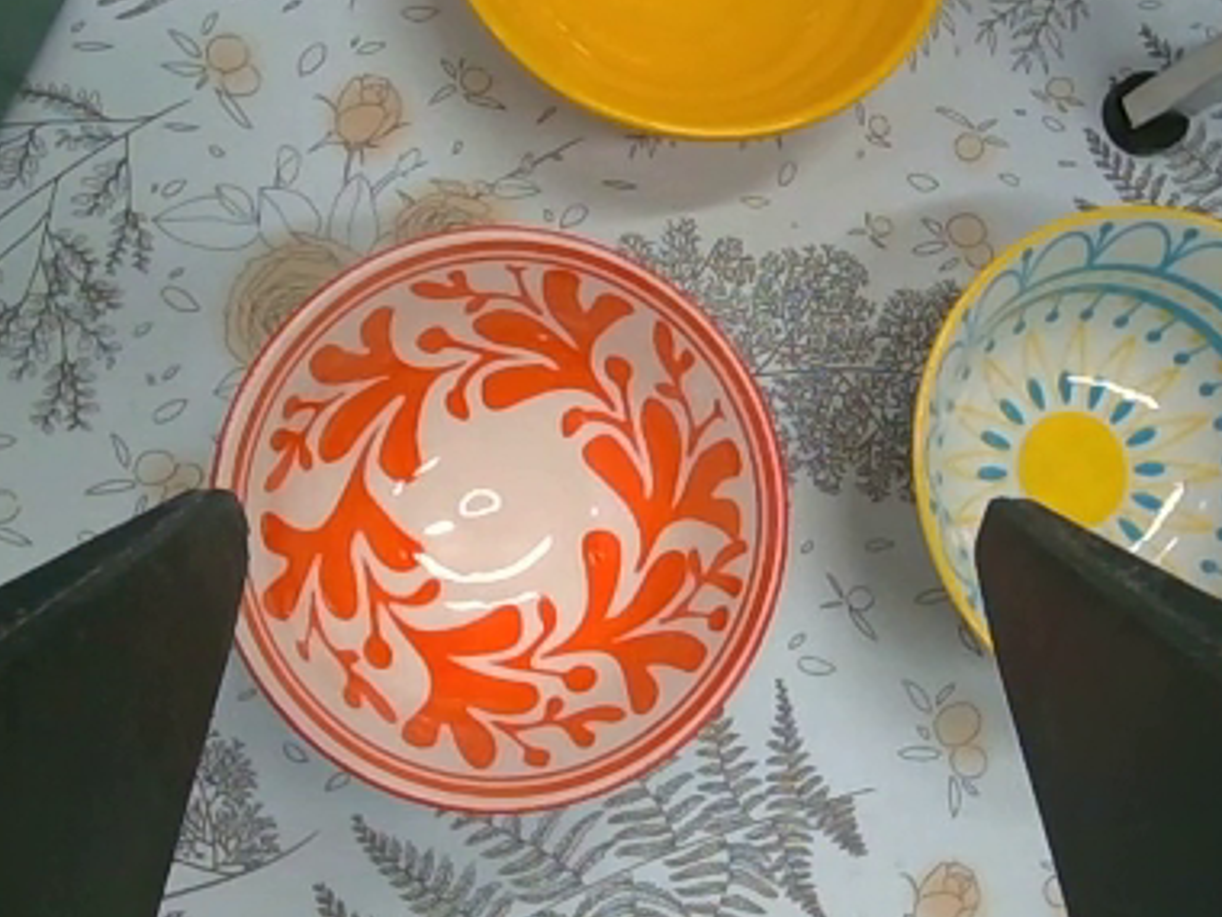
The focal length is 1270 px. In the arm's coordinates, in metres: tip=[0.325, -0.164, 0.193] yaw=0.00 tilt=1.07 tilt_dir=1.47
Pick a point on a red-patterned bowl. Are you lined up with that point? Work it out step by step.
Red-patterned bowl: at (500, 458)
Going straight down, the gripper lands at: (503, 563)
Offset right in the picture ≈ -0.002 m
Offset up in the picture ≈ 0.024 m
Picture right, in the arm's axes = (cos(yaw), sin(yaw)) = (cos(0.00), sin(0.00)) = (1.000, 0.000)
Picture up, in the arm's axes = (-sin(yaw), cos(yaw)) = (0.000, 1.000)
Move = offset right × picture right + offset up × picture up = -0.002 × (1.000, 0.000) + 0.024 × (0.000, 1.000) = (-0.002, 0.024) m
Target = tip + move = (0.325, -0.164) + (-0.002, 0.024) = (0.323, -0.140) m
Length of the move = √((-0.002)² + 0.024²) = 0.024 m
Lined up (within 0.02 m)? 0.024 ≥ 0.02, so no
